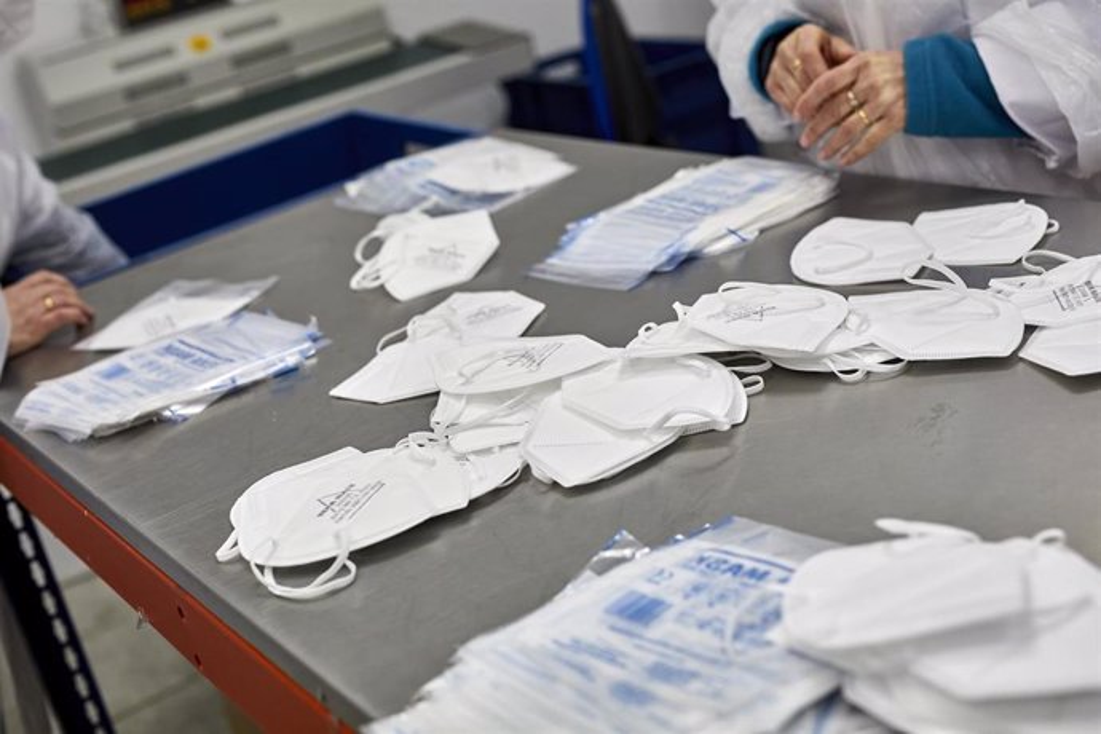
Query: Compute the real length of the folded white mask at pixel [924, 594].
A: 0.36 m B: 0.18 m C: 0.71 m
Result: B: 0.18 m
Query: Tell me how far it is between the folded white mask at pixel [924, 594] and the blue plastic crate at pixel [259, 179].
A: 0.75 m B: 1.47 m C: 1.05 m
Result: B: 1.47 m
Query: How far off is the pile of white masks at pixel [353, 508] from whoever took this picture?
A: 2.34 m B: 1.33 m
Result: B: 1.33 m
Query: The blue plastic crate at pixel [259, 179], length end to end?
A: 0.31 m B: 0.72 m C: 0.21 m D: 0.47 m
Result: D: 0.47 m
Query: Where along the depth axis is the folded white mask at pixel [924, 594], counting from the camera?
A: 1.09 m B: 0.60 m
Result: A: 1.09 m
